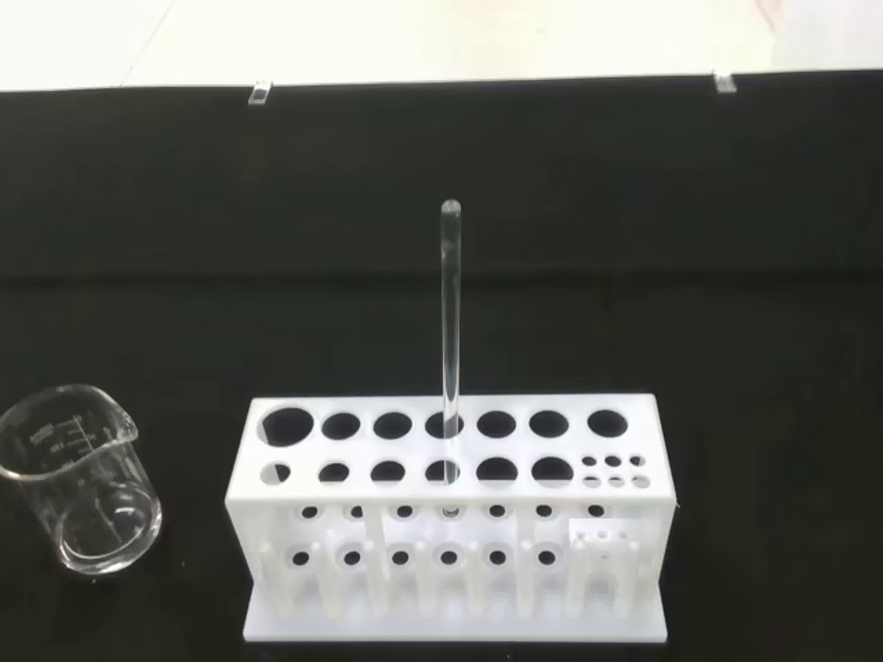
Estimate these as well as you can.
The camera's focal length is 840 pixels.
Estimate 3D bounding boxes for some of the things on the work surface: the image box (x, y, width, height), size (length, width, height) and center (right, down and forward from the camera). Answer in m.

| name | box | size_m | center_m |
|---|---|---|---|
| white test tube rack | [226, 394, 450, 249] | [0.224, 0.099, 0.091] | [0.006, 0.104, 0.468] |

